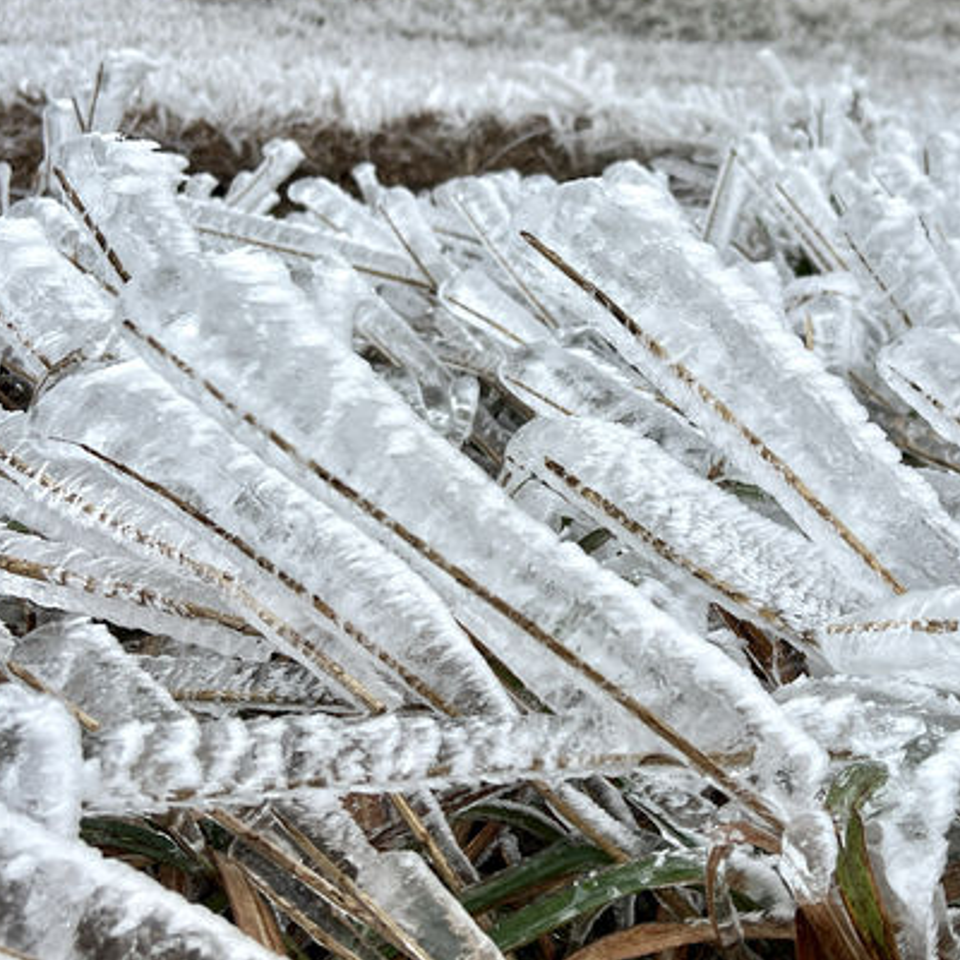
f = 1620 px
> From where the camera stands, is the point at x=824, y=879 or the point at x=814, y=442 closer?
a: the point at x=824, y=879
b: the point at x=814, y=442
a
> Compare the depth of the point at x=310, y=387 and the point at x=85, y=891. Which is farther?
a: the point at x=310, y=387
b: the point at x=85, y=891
a
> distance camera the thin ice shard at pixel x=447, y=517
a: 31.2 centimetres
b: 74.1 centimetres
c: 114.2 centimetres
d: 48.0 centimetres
a
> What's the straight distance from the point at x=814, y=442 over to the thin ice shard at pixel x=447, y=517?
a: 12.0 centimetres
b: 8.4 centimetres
b
